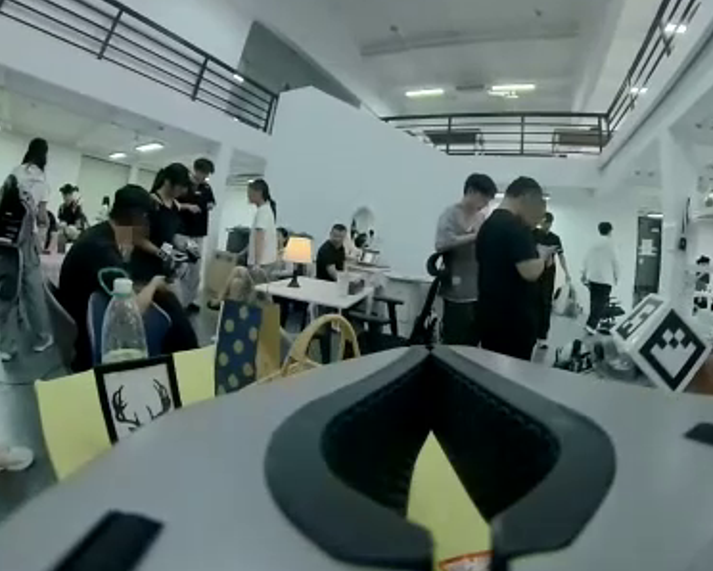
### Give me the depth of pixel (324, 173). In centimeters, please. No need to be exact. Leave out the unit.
413

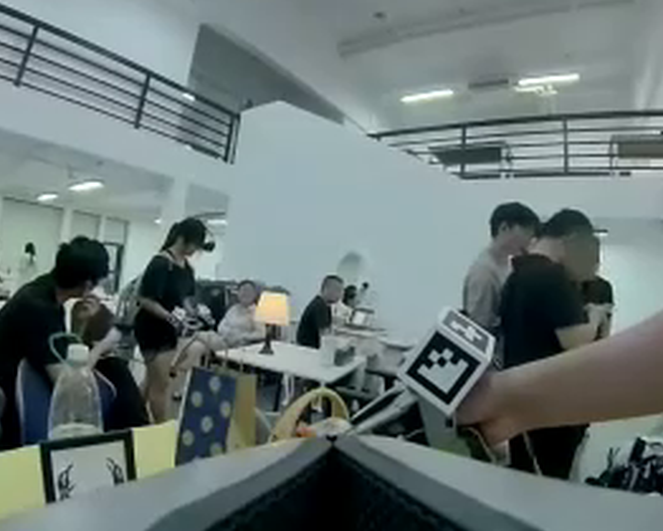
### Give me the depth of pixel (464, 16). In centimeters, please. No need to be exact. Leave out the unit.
518

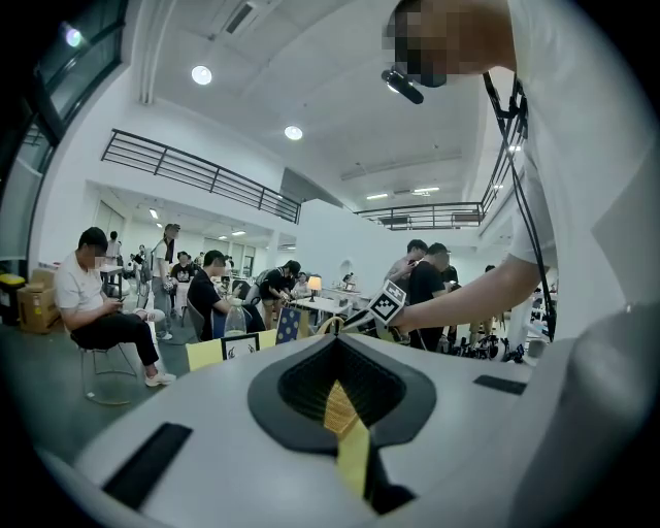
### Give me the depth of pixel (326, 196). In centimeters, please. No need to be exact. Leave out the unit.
711

